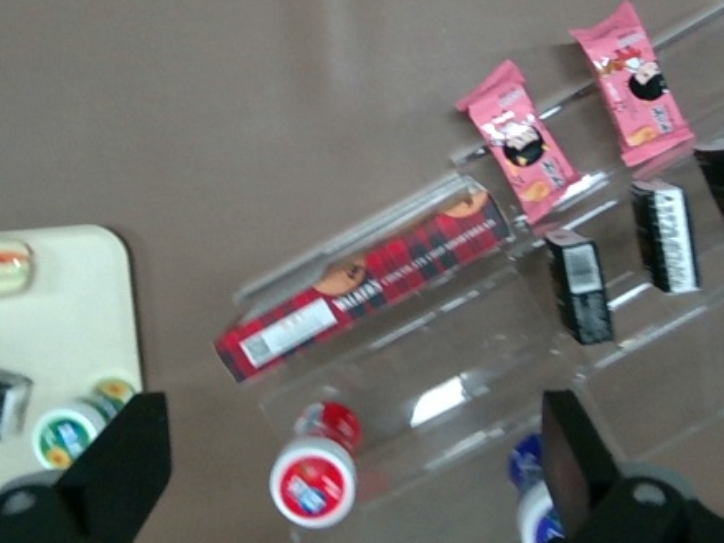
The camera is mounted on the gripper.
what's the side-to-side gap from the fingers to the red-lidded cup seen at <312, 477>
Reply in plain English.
For the fingers to line up with the red-lidded cup seen at <312, 477>, the hand should shift 5.1cm to the left.
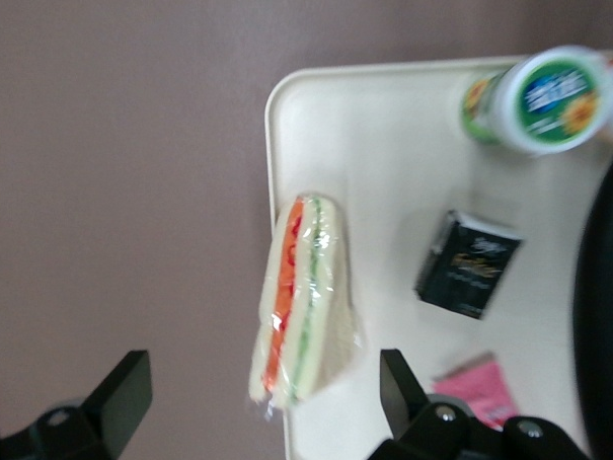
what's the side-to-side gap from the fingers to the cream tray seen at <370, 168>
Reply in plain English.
For the fingers to line up with the cream tray seen at <370, 168>, the hand should shift 6.9cm to the right.
